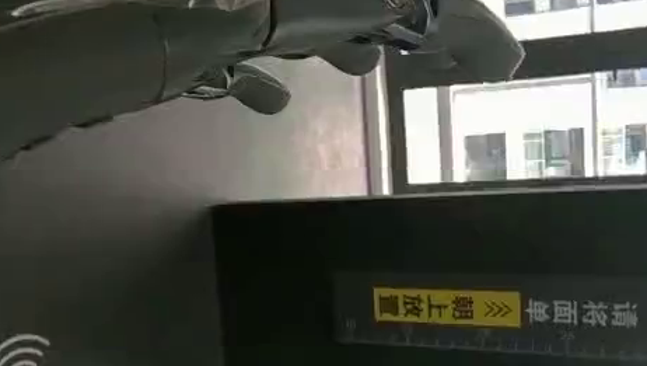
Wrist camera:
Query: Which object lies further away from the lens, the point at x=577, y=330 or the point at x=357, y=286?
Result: the point at x=357, y=286
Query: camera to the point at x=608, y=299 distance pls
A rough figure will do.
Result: 12 in
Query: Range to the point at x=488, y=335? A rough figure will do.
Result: 13 in
